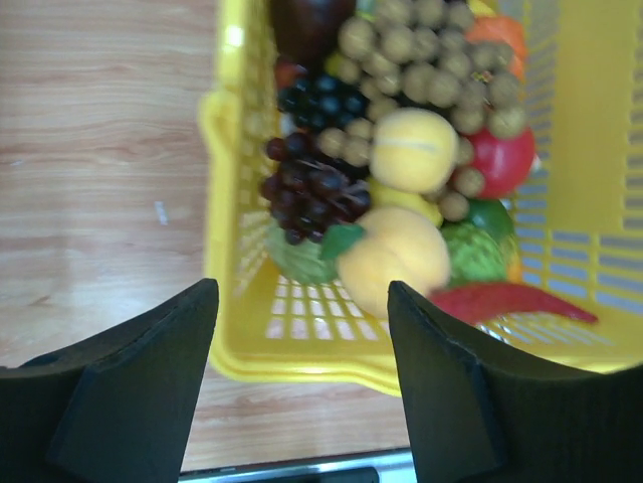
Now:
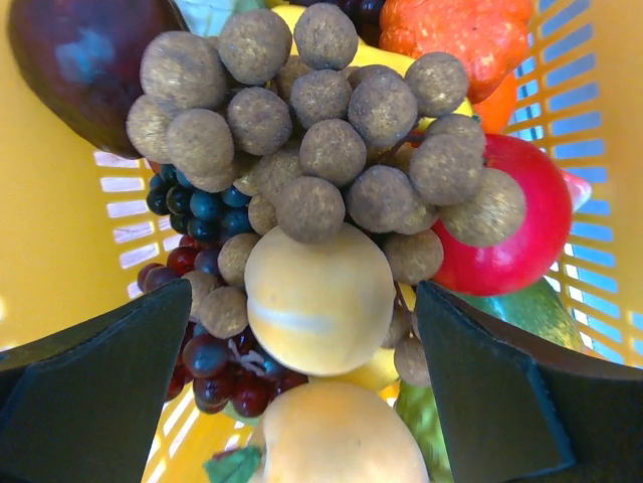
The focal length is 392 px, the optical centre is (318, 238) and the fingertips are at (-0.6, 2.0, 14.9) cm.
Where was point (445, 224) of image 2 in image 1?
[489, 123]
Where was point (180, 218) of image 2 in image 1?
[305, 113]
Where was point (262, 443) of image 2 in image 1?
[363, 226]
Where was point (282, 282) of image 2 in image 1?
[413, 125]
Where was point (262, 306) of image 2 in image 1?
[396, 137]
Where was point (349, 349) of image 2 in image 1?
[440, 169]
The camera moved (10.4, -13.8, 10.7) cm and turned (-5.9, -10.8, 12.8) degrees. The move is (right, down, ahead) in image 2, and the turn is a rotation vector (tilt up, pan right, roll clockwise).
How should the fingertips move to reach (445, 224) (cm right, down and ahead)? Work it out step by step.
Same point in image 1: (489, 123)
Lens distortion: small
Without the rotation = (489, 123) rotated by (5.9, 10.8, -12.8) degrees = (555, 13)
Disparity in y = 13 - 224 = -211 px
Pixels from centre = 13 - 238 = -225 px
Depth = (focal length * move down - pixels from centre * move ahead) / disparity = (392 * (-13.8) - (-225) * 10.7) / (-211) = (-5409.6 - (-2407.5)) / (-211) = -3002.1 / (-211) = 14.2 cm
Right of the camera = (x - centre x) * depth / focal length = (445 - 318) * 14.2 / 392 = 4.6 cm
Down from the camera = (y - centre y) * depth / focal length = (224 - 238) * 14.2 / 392 = -0.5 cm
From the fingertips = (right, down, depth) - fingertips = (4.6, -0.5, 14.2) - (-0.6, 2.0, 14.9) = (5.2, -2.5, -0.7) cm
If I closed now, would that point be between the fingertips? no
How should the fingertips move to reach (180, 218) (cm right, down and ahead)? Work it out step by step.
Same point in image 1: (305, 113)
Lens distortion: small
Without the rotation = (305, 113) rotated by (5.9, 10.8, -12.8) degrees = (346, 64)
Disparity in x = 346 - 180 = 166 px
Pixels from centre = 346 - 318 = 28 px
Depth = (focal length * move right - pixels from centre * move ahead) / disparity = (392 * 10.4 - 28 * 10.7) / 166 = (4076.8 - 299.6) / 166 = 3777.2 / 166 = 22.8 cm
Right of the camera = (x - centre x) * depth / focal length = (180 - 318) * 22.8 / 392 = -8.0 cm
Down from the camera = (y - centre y) * depth / focal length = (218 - 238) * 22.8 / 392 = -1.2 cm
From the fingertips = (right, down, depth) - fingertips = (-8.0, -1.2, 22.8) - (-0.6, 2.0, 14.9) = (-7.4, -3.2, 7.9) cm
If I closed now, would that point be between the fingertips? no
